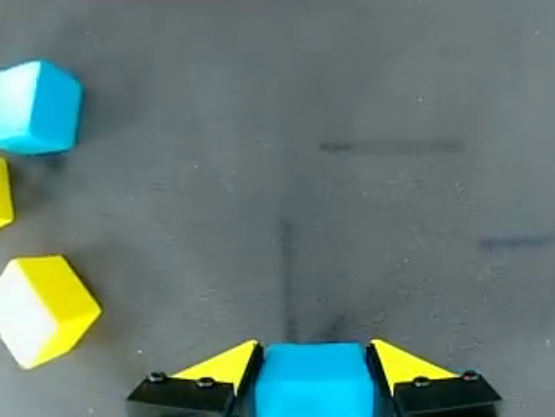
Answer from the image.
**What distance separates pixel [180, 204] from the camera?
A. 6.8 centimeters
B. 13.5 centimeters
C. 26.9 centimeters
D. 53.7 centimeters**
B.

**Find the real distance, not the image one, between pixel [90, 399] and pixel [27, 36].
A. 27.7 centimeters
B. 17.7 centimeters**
B.

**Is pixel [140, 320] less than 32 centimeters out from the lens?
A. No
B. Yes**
B.

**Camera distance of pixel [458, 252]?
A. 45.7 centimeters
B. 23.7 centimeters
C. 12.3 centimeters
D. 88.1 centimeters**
C.

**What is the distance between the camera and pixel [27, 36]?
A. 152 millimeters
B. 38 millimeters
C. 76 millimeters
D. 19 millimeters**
A.

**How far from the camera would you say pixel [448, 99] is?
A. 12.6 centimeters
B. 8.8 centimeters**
A.

